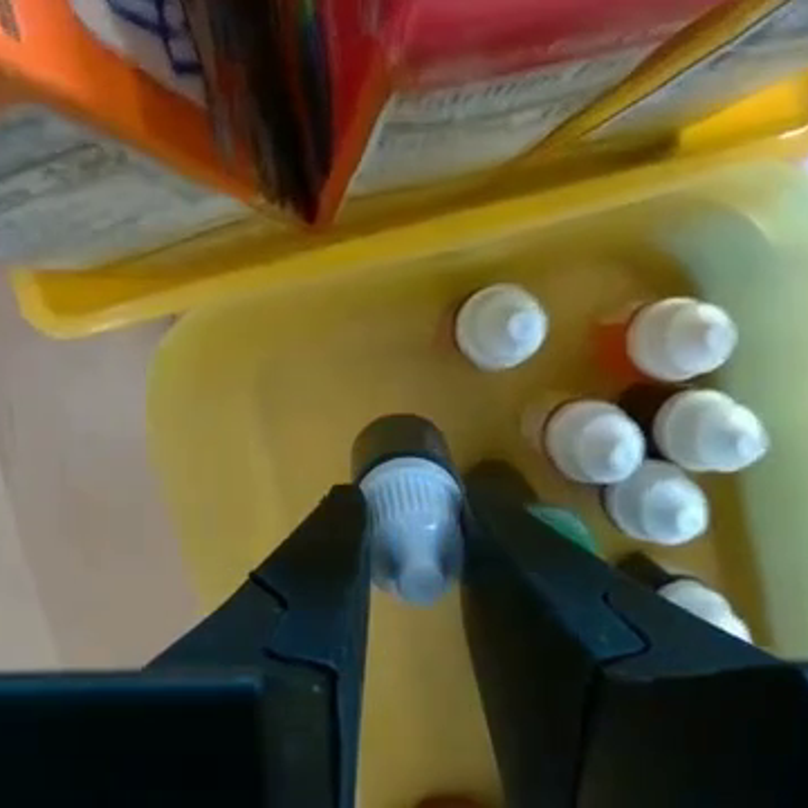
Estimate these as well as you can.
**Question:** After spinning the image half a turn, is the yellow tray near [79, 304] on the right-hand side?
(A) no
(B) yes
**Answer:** (B)

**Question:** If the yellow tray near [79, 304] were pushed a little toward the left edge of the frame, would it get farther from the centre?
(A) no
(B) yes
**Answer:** (B)

